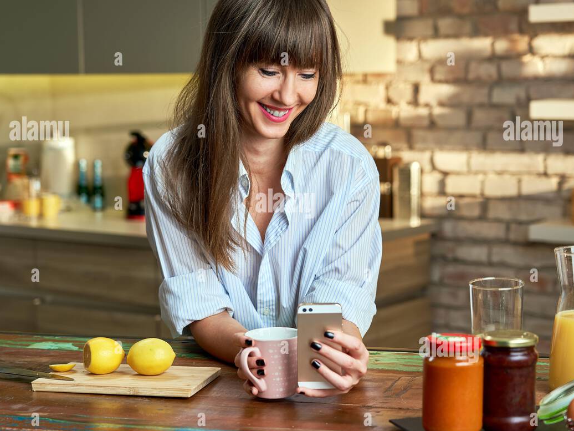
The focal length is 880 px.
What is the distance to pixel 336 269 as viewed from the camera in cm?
162

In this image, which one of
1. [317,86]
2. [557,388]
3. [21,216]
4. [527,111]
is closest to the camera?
[557,388]

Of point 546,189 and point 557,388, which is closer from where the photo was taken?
point 557,388

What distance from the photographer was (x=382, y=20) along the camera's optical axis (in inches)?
129

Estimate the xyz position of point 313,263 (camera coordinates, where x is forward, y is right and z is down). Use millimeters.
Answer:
(1660, 51, 90)

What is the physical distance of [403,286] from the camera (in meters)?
3.15

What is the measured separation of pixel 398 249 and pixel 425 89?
0.63m

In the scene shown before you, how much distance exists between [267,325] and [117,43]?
201cm

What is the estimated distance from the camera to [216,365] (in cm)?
148

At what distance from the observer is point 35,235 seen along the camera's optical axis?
3.38 metres

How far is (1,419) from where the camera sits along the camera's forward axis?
1.21 m

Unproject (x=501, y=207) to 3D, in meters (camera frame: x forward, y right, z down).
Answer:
(3.17, 0.78, -0.03)

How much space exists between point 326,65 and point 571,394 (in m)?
0.74

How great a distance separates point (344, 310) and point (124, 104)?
98.7 inches

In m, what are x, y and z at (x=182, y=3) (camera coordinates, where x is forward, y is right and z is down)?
(3.24, -0.38, -0.78)

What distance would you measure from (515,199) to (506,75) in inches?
17.3

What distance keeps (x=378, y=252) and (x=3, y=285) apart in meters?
2.25

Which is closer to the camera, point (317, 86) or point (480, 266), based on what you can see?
point (317, 86)

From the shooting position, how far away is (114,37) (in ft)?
11.2

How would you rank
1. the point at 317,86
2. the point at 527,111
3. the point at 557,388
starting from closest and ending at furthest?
the point at 557,388 → the point at 317,86 → the point at 527,111

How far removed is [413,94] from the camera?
3306mm

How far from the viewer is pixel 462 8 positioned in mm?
3164

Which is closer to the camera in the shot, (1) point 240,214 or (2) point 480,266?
(1) point 240,214
